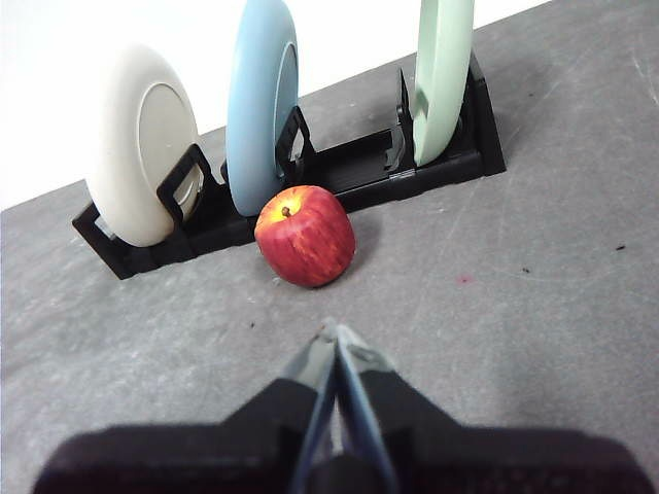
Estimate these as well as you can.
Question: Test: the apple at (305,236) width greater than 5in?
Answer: No.

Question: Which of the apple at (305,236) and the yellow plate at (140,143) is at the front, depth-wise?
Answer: apple

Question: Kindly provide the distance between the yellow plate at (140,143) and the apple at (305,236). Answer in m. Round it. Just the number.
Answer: 0.19

